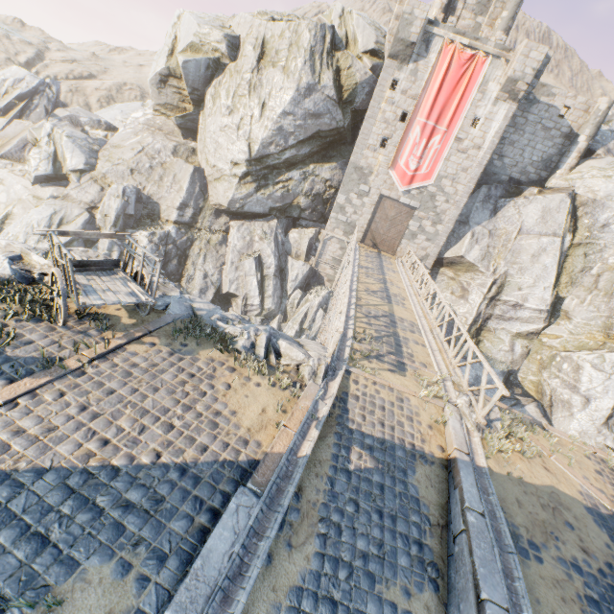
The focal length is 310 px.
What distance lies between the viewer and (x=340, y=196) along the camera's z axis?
2375cm

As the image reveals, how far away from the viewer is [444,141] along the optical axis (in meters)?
21.2

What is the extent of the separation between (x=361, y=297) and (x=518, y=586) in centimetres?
1015

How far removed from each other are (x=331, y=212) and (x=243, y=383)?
20177mm

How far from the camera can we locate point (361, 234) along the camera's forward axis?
24.6m

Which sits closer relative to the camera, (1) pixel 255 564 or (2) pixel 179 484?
(1) pixel 255 564

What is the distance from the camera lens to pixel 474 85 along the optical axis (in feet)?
65.0

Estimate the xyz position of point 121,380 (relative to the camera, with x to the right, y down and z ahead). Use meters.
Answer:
(-3.48, 1.38, 5.76)

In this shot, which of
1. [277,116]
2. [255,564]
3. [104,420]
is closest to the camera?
[255,564]

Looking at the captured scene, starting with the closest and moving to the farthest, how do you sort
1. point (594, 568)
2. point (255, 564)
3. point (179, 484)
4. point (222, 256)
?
1. point (255, 564)
2. point (179, 484)
3. point (594, 568)
4. point (222, 256)

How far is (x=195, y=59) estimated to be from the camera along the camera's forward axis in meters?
24.0

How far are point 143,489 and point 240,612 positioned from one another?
1953 millimetres

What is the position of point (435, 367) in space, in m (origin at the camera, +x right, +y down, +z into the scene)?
(4.20, 2.00, 10.08)

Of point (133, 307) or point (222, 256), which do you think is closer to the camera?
point (133, 307)

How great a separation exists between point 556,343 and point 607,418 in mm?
5137

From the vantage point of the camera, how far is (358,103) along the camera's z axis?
74.5 ft

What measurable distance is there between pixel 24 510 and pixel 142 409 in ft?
6.20

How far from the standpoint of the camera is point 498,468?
7.03m

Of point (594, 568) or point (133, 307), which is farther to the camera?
point (133, 307)

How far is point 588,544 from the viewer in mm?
5980

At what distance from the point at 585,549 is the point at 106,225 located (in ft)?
94.1

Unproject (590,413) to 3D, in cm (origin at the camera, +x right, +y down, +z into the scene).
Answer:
(1570, 592, 1700)

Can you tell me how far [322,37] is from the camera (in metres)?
21.7
